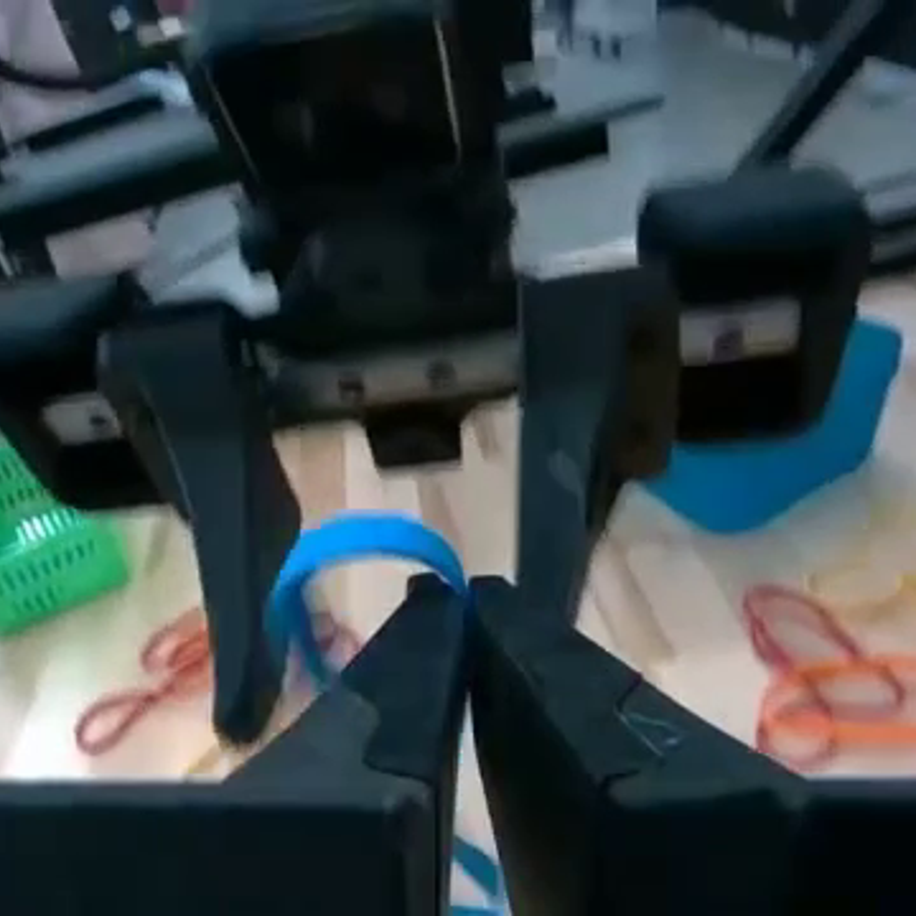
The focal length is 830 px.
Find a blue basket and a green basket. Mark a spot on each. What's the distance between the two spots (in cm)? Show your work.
Blue basket: at (728, 484), depth ~ 38.4 cm
Green basket: at (21, 558), depth ~ 45.9 cm
Offset in the image plane ~ 36.7 cm
Depth offset = 45.9 - 38.4 = 7.5 cm
Total distance = sqrt(offset in the image plane**2 + depth offset**2) = sqrt(36.7**2 + 7.5**2) = 37.5 cm
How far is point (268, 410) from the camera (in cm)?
18.3
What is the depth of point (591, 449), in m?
0.140
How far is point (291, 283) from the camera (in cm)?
17.8
